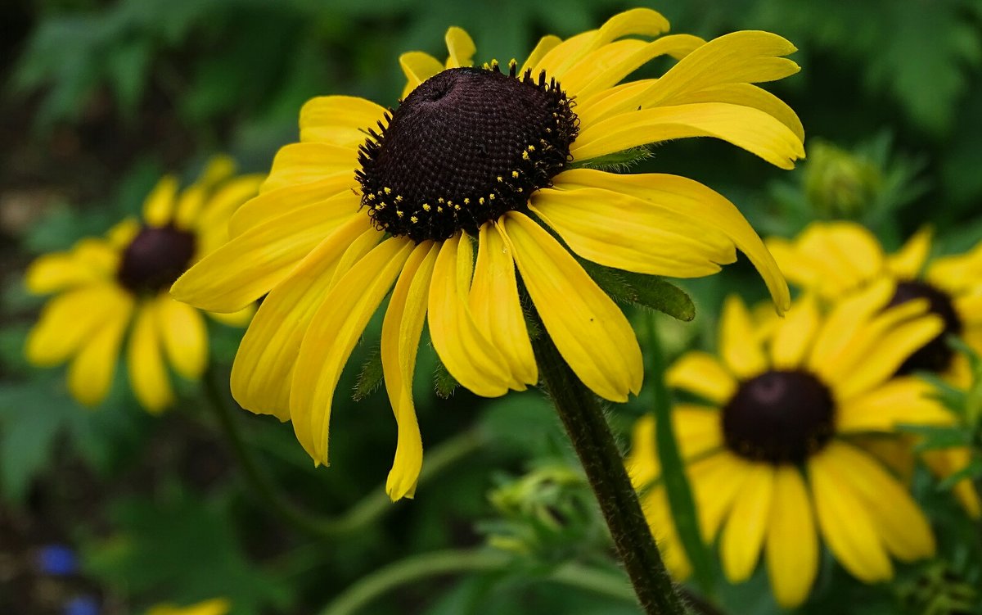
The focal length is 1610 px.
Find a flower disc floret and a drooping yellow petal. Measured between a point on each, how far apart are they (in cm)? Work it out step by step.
Flower disc floret: pixel (465, 151), depth ~ 14.3 cm
Drooping yellow petal: pixel (406, 364), depth ~ 13.6 cm
Offset in the image plane ~ 1.9 cm
Depth offset = 14.3 - 13.6 = 0.7 cm
Straight-line distance = sqrt(offset in the image plane**2 + depth offset**2) = sqrt(1.9**2 + 0.7**2) = 2.0 cm
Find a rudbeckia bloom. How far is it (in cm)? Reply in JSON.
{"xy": [497, 201], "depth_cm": 14.1}
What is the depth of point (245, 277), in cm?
14.5
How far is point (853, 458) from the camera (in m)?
0.185
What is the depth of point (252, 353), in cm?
14.3
